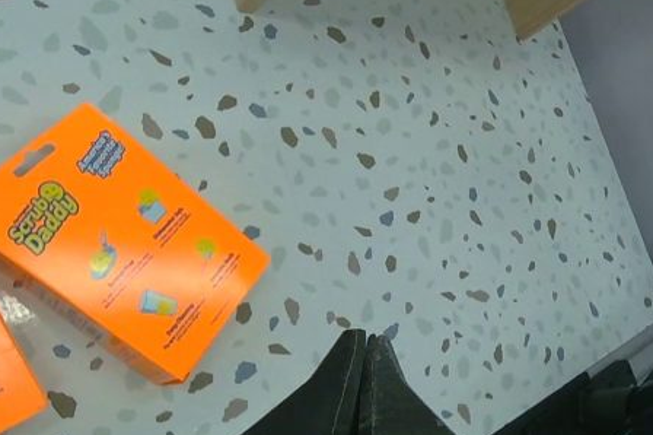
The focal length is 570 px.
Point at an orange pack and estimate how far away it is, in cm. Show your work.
Pixel: (85, 218)
Endpoints: (10, 161), (225, 322)
Span in the image = √((225 − 10)² + (322 − 161)²) = 269 px
True span ≈ 15.0 cm
Depth = focal length × true span ÷ span in the image = 570 × 15.0 ÷ 269 = 31.8 cm
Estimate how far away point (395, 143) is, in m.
0.55
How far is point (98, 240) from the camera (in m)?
0.33
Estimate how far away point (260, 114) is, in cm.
46.6
